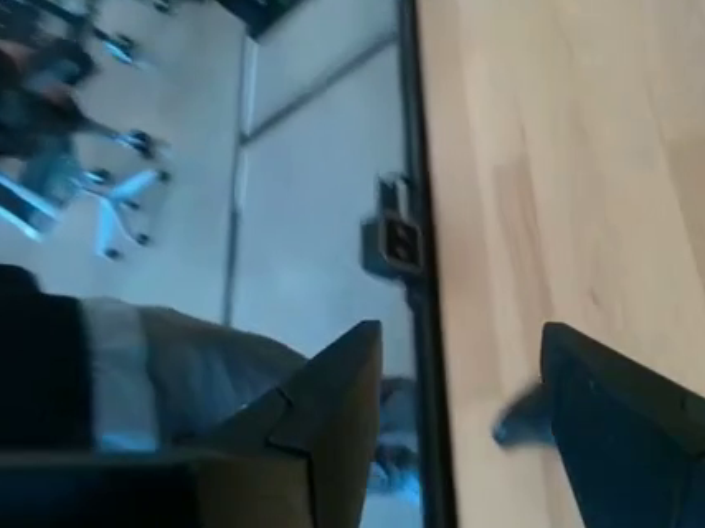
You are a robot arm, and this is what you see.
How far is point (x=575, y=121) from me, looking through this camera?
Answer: 37.3 cm
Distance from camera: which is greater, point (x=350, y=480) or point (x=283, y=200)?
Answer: Point (x=283, y=200)
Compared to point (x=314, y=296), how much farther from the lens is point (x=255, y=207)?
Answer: 44.2 cm
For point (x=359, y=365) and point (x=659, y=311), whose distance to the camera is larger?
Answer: Point (x=659, y=311)
